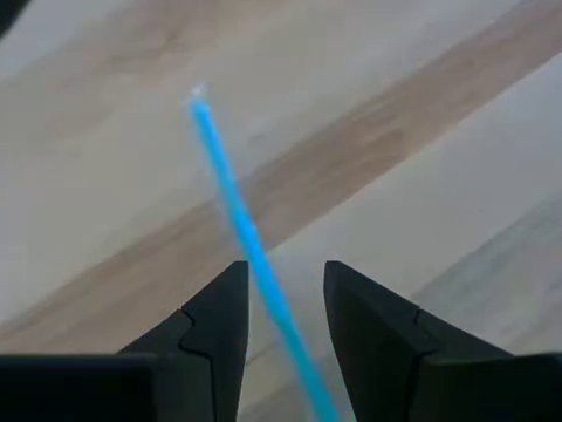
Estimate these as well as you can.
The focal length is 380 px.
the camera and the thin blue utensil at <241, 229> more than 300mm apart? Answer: No.
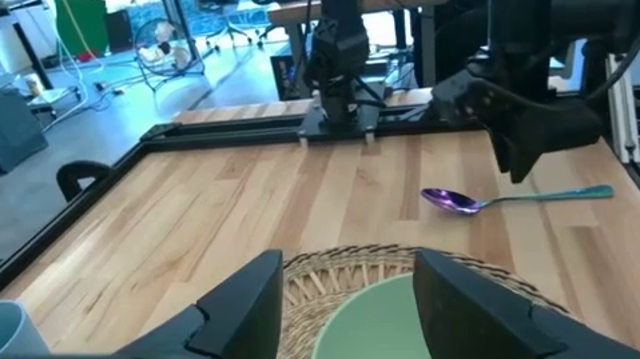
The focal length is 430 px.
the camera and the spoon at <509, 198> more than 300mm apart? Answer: Yes.
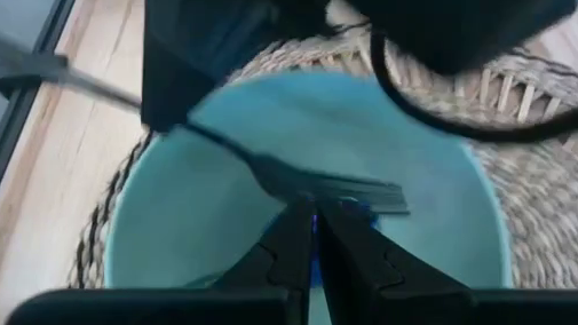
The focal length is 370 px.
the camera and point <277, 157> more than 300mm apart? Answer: No.
